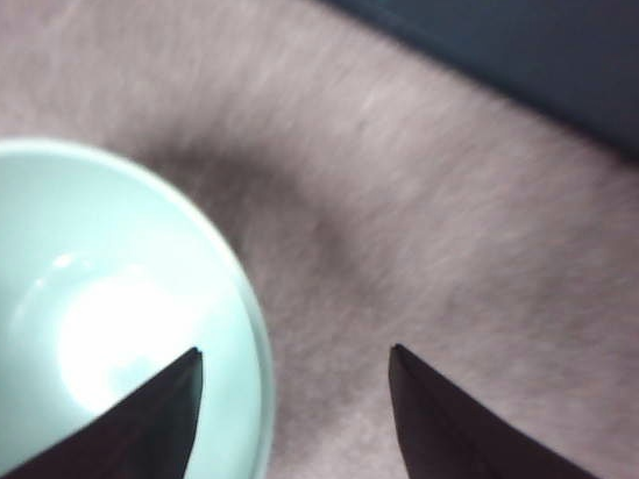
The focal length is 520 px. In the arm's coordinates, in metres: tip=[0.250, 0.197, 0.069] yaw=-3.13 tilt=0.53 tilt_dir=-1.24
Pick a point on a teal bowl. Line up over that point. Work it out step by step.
Teal bowl: at (71, 273)
Where the gripper would land: (322, 349)
Error right in the image ≈ -0.081 m
Error up in the image ≈ 0.024 m
Image right, in the arm's axes = (cos(yaw), sin(yaw)) = (cos(-3.13), sin(-3.13)) = (-1.000, -0.012)
Image up, in the arm's axes = (-sin(yaw), cos(yaw)) = (0.012, -1.000)
Move = error right * image right + error up * image up = -0.081 * (-1.000, -0.012) + 0.024 * (0.012, -1.000) = (0.081, -0.023) m
Target = tip + move = (0.250, 0.197) + (0.081, -0.023) = (0.331, 0.174) m
Distance to move = sqrt(0.081^2 + (-0.023)^2) = 0.084 m
Lined up before moving (within 0.02 m)? 0.084 >= 0.02, so no
